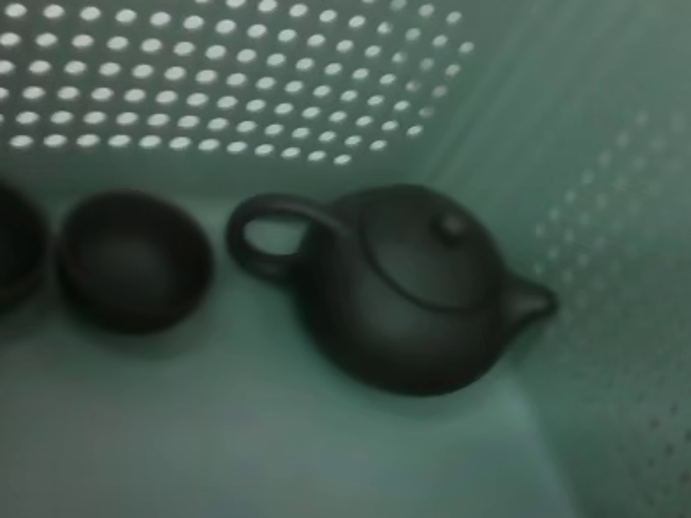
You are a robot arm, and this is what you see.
The spot at pixel column 567, row 460 appears at a camera distance of 37.9 cm.
The spot at pixel column 491, row 188 appears at a camera distance of 38.6 cm.
The spot at pixel column 545, row 151 appears at a camera distance of 36.8 cm.
